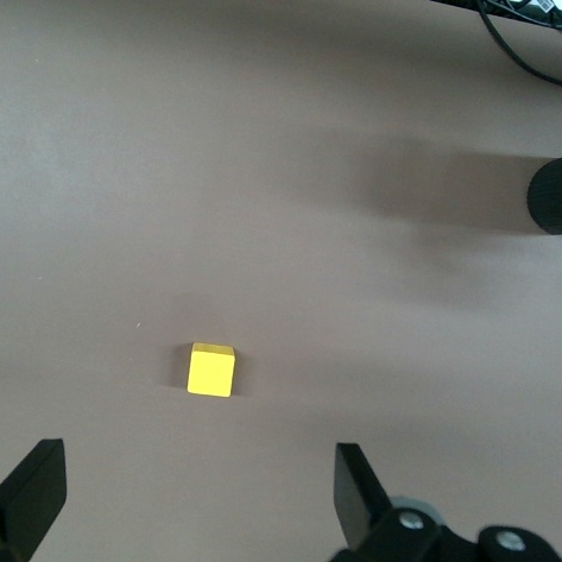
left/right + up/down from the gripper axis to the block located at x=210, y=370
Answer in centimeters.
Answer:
You'd move 1.3 centimeters to the left and 7.7 centimeters down.
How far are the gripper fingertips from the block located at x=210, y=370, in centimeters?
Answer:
It measures 36.4 centimeters.
